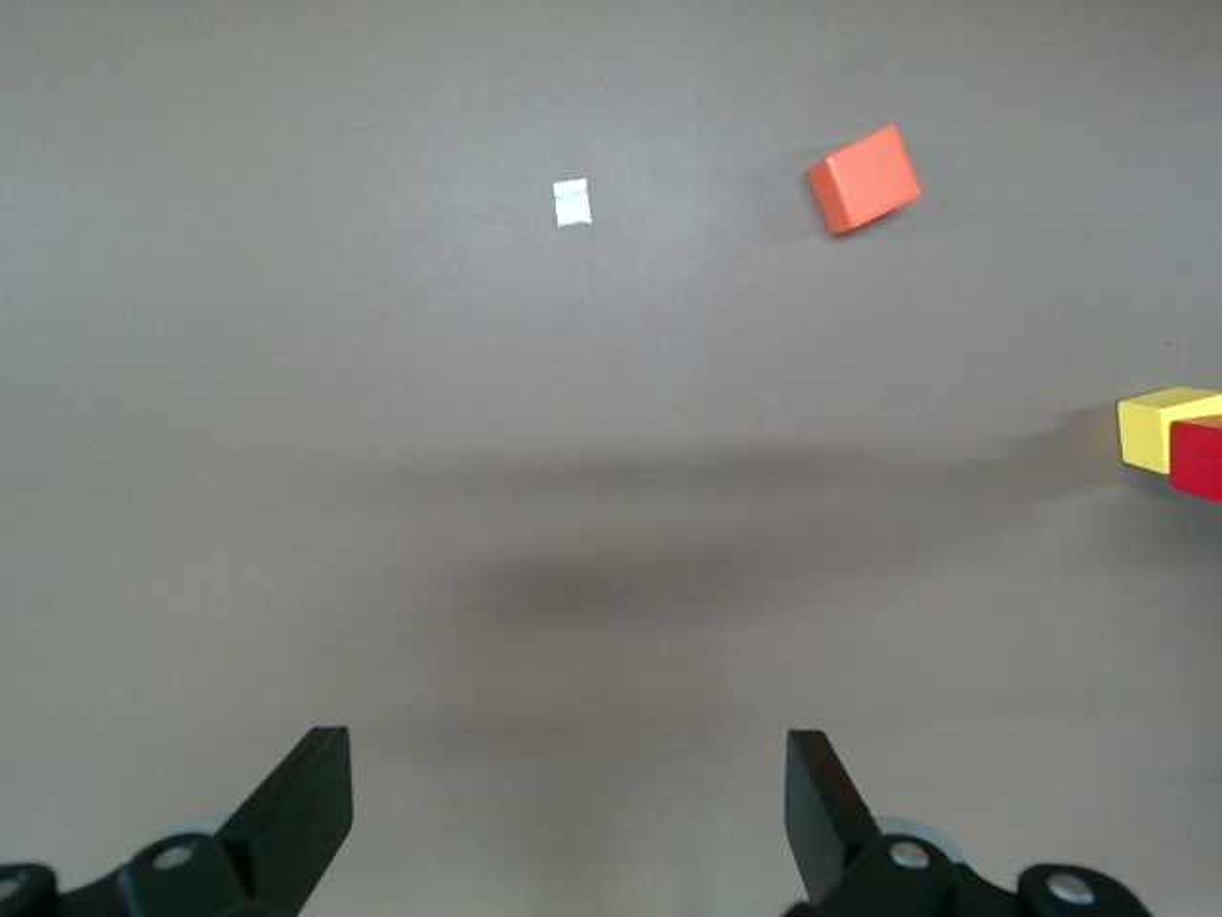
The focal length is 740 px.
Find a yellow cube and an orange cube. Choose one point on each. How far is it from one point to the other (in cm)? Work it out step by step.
Yellow cube: pixel (1148, 415), depth ≈ 53.8 cm
Orange cube: pixel (863, 180), depth ≈ 49.5 cm
Offset across the image ≈ 27.2 cm
Depth offset = 53.8 − 49.5 = 4.3 cm
Total distance = √(offset across the image² + depth offset²) = √(27.2² + 4.3²) = 27.5 cm
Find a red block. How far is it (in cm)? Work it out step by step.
Pixel: (1194, 438)
Edge pixels: (1196, 419), (1196, 493)
Apparent size = 493 − 419 = 74 px
Actual size ≈ 5.3 cm
Depth = focal length × actual size / apparent size = 740 × 5.3 / 74 = 53.0 cm
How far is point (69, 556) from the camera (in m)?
0.58
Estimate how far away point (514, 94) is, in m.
0.52
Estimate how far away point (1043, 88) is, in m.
0.52
